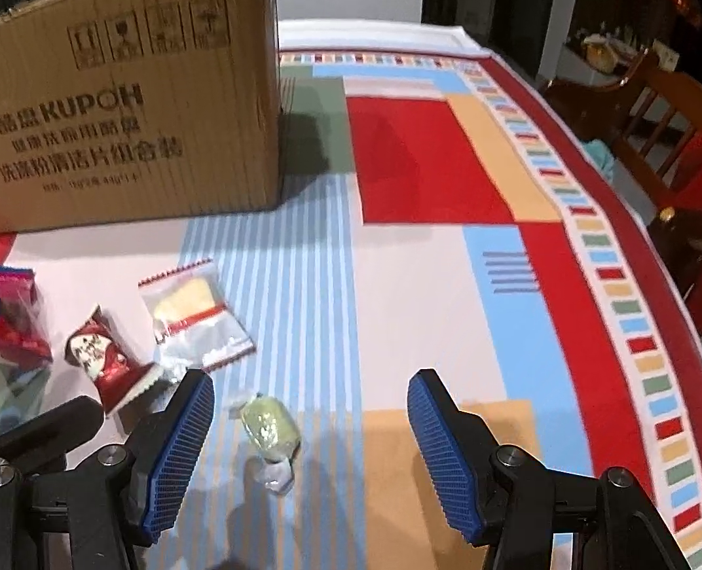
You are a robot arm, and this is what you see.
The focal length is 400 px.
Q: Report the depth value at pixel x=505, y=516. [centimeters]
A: It's roughly 6.6 cm from the lens.
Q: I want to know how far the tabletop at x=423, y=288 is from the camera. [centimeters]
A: Maybe 21.3 cm.
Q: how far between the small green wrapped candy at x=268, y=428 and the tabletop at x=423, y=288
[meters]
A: Roughly 0.108 m in a straight line.
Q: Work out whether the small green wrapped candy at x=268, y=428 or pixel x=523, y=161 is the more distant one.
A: Pixel x=523, y=161 is further away.
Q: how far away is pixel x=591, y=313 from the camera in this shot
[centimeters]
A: Depth: 20.7 cm.
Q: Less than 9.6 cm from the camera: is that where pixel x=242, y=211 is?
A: No.
